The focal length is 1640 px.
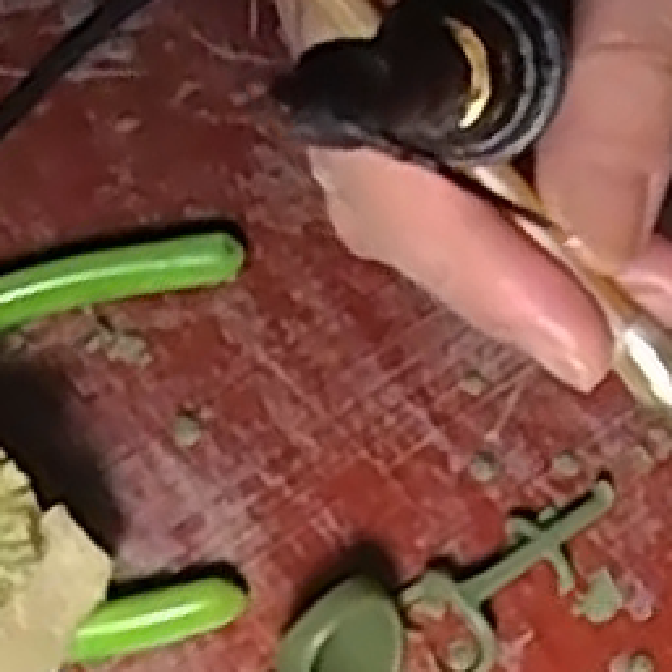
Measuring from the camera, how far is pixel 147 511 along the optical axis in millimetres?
309

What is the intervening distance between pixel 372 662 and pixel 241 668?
26mm

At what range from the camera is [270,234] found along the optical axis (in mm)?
337

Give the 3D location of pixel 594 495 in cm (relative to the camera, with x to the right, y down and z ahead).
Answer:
(4.7, 2.9, 29.5)

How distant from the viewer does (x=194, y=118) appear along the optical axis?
35.5 centimetres

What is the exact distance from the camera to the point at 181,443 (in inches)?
12.40

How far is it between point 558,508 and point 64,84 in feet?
0.48

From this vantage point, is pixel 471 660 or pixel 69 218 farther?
pixel 69 218

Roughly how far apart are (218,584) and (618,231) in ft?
0.35

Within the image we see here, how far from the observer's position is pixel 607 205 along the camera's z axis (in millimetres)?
225

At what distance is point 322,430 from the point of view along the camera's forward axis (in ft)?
1.03

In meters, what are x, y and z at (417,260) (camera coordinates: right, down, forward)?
(0.011, -0.010, 0.226)

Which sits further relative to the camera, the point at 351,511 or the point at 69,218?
the point at 69,218

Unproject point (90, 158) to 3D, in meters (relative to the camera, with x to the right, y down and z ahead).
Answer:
(-0.052, -0.038, 0.353)

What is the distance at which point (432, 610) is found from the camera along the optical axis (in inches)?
11.47

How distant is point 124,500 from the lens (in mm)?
311

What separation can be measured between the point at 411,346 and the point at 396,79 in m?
0.15

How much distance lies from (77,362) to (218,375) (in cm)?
2.8

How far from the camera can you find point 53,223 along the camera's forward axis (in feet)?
1.13

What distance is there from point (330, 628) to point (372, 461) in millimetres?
46
